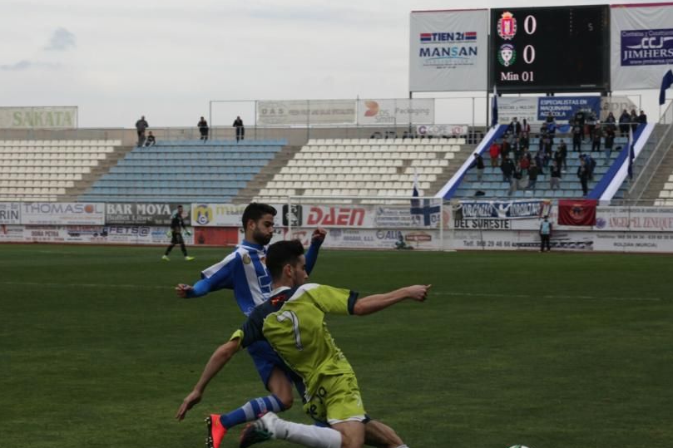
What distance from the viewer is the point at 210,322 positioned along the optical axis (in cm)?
1989

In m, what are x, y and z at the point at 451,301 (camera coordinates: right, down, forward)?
(2.25, 1.52, 23.78)

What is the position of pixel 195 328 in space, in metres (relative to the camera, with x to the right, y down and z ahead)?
(-2.20, 1.63, 18.84)

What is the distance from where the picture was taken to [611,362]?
48.0ft

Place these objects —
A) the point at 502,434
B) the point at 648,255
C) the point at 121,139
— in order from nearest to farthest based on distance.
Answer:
the point at 502,434, the point at 648,255, the point at 121,139

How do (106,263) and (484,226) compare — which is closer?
(106,263)

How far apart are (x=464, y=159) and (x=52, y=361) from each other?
4689 cm

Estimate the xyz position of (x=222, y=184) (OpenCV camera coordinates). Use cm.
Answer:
(-593, -208, 6303)

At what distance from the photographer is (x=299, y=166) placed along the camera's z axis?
62.8 m

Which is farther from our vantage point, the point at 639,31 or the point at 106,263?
the point at 639,31

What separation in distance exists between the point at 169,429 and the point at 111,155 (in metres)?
59.8

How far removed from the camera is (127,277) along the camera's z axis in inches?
1232

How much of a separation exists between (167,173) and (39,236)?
9.39 meters

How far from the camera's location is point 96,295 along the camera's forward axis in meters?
25.1

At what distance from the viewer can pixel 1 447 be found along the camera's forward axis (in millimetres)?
9410

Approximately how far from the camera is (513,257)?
43670 millimetres

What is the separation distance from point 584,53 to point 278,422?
5428cm

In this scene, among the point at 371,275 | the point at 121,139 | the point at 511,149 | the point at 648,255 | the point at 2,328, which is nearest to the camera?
the point at 2,328

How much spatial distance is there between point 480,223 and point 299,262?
4334 cm

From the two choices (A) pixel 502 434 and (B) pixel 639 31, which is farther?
(B) pixel 639 31

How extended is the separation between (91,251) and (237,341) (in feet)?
132

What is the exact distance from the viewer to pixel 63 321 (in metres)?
19.6

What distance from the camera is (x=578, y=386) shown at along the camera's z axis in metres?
12.7
